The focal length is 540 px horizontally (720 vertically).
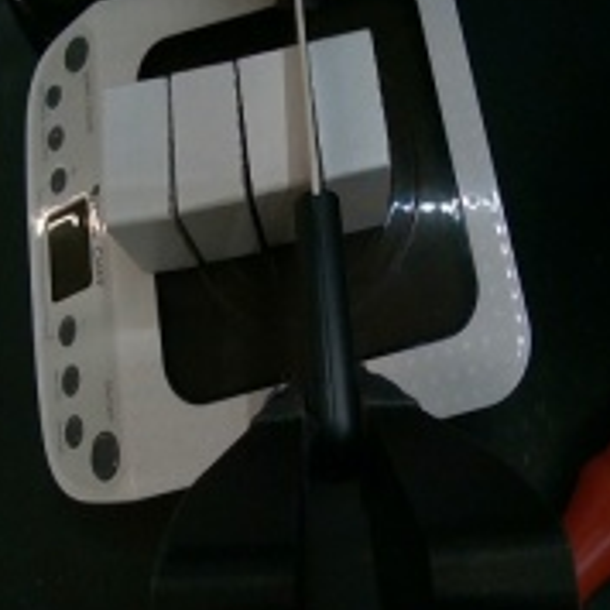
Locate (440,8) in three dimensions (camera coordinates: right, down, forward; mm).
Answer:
(53, -87, 214)

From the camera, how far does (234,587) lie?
2.79 inches

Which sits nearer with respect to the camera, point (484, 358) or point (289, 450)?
point (289, 450)

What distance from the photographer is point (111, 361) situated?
195 millimetres

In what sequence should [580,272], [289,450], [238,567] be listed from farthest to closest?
[580,272] > [289,450] > [238,567]

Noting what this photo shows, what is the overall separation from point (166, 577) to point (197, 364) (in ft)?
0.410

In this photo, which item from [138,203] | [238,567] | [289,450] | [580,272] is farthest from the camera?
[580,272]

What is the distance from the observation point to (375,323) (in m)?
0.193

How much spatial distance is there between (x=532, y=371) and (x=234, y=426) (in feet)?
0.388

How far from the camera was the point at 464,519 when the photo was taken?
8.0 cm

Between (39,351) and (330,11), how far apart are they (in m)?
0.154

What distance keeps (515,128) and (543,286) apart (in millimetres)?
54

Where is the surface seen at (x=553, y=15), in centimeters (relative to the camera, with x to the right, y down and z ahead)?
(11.3, -9.8, 24.6)

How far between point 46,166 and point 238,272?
0.294 ft

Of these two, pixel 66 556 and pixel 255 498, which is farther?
pixel 66 556

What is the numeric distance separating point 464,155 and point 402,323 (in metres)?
0.053

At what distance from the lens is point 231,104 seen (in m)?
0.177

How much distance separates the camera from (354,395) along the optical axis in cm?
12.0

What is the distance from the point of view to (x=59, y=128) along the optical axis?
0.222m

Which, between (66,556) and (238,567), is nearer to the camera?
(238,567)

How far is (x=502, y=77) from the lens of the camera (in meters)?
0.241

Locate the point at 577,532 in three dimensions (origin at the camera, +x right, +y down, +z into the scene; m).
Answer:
(0.095, 0.059, 0.184)

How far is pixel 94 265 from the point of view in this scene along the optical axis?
20.5 cm
